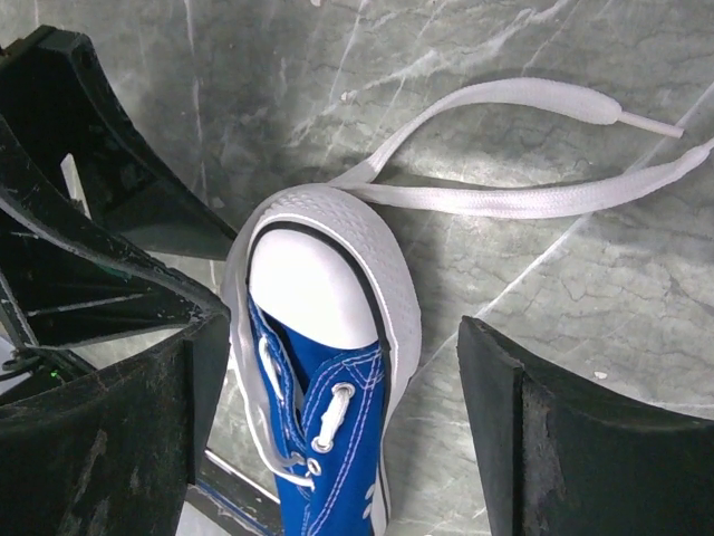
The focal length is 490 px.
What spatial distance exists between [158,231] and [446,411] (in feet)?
0.557

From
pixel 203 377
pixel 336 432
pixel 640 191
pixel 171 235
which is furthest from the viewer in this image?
pixel 171 235

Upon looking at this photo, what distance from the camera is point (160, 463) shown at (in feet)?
0.324

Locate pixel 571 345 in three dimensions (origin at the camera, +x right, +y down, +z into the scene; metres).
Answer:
(0.084, 0.030, 0.189)

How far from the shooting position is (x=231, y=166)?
0.245 m

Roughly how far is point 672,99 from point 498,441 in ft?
0.355

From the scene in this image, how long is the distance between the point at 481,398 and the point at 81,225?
0.150 m

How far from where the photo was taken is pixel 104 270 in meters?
0.193

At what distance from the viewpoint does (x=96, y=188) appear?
225mm

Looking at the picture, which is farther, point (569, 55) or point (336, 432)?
point (336, 432)

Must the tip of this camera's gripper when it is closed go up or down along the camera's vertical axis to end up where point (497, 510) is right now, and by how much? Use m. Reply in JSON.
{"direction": "down", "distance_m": 0.036}

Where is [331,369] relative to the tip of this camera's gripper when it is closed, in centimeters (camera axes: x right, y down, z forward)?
(-0.6, 2.4, 5.1)

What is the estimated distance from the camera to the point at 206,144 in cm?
24.7

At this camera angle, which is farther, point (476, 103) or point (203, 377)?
point (476, 103)

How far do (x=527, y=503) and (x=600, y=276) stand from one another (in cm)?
10.7

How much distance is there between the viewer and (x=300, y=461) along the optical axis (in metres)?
0.243

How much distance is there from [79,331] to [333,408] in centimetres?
11.3

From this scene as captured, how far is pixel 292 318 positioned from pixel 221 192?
0.305 feet

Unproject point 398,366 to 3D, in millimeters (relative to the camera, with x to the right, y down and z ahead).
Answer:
(18, 43, 209)

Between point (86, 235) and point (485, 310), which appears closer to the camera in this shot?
point (86, 235)

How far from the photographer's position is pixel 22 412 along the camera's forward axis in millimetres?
76

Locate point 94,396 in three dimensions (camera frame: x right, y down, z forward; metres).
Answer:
(-0.045, 0.022, 0.083)

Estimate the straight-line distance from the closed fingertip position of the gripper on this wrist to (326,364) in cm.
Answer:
5.6

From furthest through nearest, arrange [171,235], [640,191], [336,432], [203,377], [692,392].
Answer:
[171,235]
[336,432]
[692,392]
[640,191]
[203,377]

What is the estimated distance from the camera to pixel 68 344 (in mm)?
206

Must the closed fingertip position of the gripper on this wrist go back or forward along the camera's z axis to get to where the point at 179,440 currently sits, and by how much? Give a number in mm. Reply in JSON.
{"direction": "back", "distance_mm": 41}

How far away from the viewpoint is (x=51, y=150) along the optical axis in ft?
0.658
